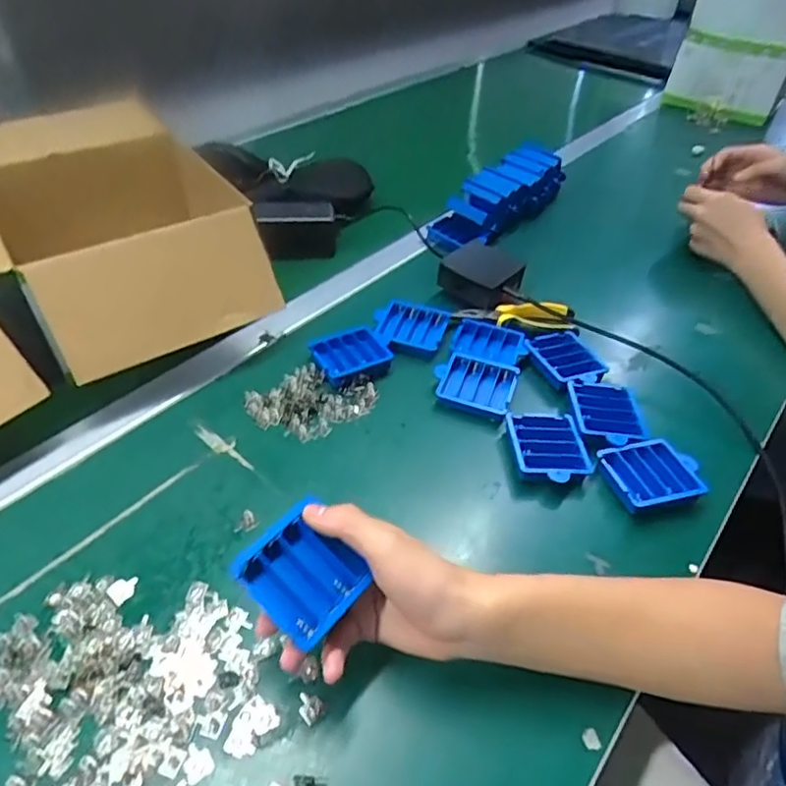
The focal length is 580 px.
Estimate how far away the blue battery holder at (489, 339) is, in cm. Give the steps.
Endpoints: (454, 335), (528, 351)
True size ≈ 8.1 cm
Apparent size = sqrt((528 - 454)^2 + (351 - 335)^2) = 76 px
Depth = focal length * true size / apparent size = 580 * 8.1 / 76 = 61.8 cm
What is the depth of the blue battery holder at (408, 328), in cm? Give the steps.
Endpoints: (375, 315), (448, 328)
True size ≈ 8.1 cm
Apparent size = sqrt((448 - 375)^2 + (328 - 315)^2) = 74 px
Depth = focal length * true size / apparent size = 580 * 8.1 / 74 = 63.5 cm
